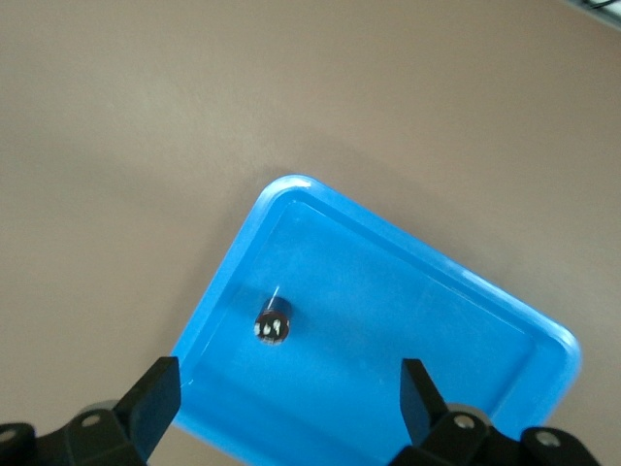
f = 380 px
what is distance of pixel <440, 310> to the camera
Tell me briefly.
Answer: It's roughly 367mm from the lens.
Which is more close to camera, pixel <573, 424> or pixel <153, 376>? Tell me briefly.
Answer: Pixel <153, 376> is nearer.
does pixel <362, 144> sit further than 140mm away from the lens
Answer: yes
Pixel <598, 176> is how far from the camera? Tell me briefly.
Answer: Roughly 353mm.
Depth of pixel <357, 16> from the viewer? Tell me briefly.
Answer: Its depth is about 334mm.
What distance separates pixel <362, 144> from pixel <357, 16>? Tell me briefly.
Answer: Estimated: 113mm.
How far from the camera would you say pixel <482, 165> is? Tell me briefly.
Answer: That's 351mm.
